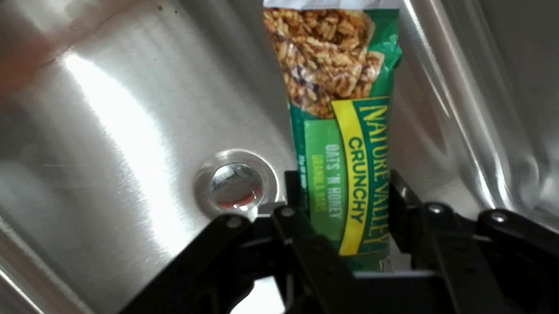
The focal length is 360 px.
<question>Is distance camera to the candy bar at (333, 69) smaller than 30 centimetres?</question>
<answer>yep</answer>
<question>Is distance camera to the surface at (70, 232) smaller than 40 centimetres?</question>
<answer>yep</answer>
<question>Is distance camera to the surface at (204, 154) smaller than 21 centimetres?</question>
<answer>nope</answer>
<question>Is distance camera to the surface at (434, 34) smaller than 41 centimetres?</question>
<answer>yep</answer>
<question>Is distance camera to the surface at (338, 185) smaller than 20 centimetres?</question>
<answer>yep</answer>
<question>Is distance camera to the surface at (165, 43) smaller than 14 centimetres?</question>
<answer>nope</answer>
